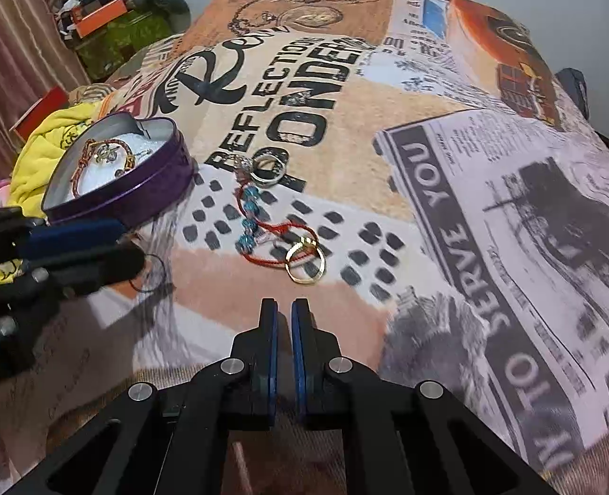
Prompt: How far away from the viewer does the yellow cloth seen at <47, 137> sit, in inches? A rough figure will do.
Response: Roughly 14 inches.

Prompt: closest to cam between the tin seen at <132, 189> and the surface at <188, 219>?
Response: The tin seen at <132, 189>.

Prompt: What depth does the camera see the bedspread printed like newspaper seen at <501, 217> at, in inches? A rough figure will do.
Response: Roughly 6 inches.

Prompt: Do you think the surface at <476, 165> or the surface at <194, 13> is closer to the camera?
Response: The surface at <476, 165>.

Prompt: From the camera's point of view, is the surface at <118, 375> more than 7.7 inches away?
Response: No.

